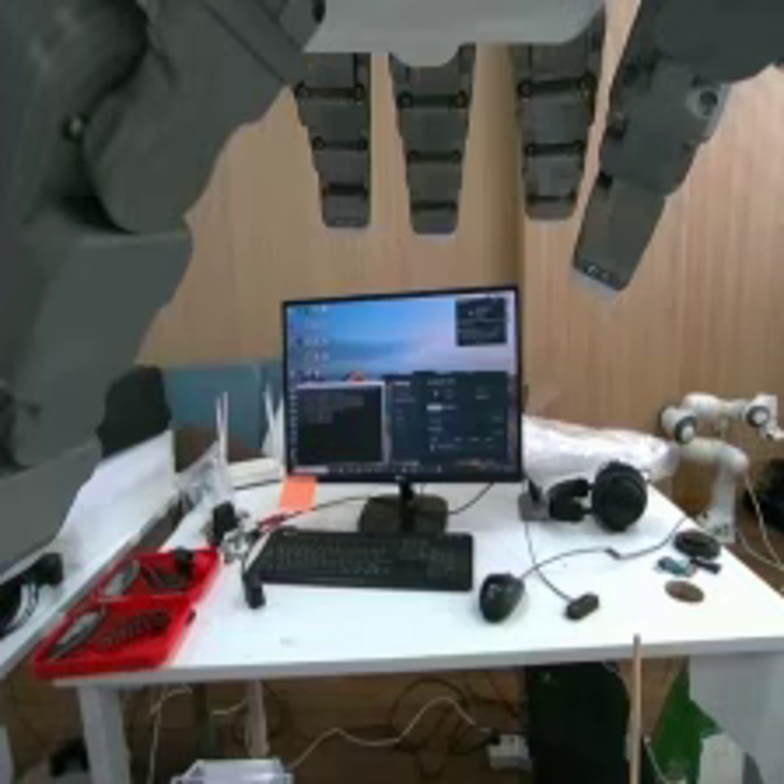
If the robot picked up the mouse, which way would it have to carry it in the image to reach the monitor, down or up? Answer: Up.
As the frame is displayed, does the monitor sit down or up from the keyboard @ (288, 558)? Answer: Up.
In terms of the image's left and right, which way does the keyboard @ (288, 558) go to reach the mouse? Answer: Right.
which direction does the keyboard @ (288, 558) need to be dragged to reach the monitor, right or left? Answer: Right.
